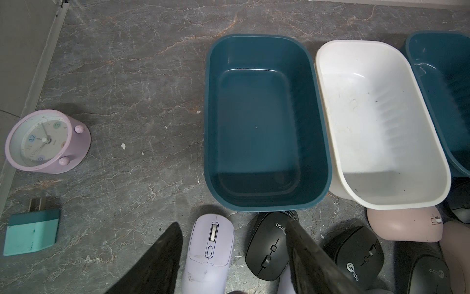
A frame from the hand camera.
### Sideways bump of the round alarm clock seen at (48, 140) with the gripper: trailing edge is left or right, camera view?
right

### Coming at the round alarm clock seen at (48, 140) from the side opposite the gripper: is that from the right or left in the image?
left

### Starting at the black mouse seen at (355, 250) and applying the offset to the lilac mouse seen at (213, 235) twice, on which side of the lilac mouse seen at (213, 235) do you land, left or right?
left

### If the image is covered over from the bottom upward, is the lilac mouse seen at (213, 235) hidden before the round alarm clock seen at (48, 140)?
yes

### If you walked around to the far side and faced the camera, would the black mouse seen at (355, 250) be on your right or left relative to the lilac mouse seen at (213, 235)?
left

